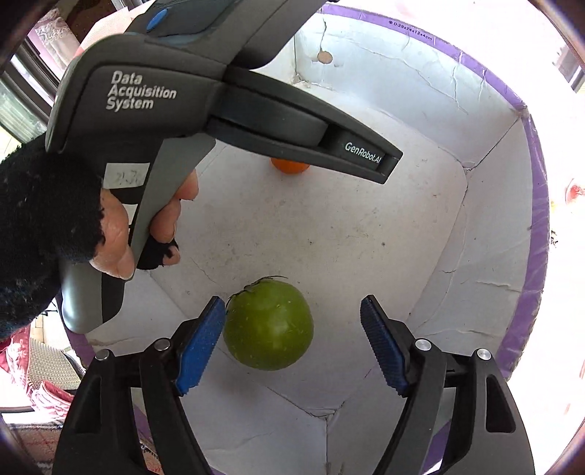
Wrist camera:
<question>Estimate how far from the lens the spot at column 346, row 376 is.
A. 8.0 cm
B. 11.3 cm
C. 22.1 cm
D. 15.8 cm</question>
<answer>D</answer>
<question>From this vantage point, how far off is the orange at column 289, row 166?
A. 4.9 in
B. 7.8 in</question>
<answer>B</answer>
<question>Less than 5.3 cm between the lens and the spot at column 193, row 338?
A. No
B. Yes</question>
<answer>A</answer>
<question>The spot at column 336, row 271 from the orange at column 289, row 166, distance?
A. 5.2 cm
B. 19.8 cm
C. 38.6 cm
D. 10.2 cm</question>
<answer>D</answer>
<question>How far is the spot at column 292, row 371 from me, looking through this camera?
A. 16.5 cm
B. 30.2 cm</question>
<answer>A</answer>
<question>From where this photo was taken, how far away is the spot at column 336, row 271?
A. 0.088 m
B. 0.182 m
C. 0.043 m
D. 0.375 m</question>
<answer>B</answer>
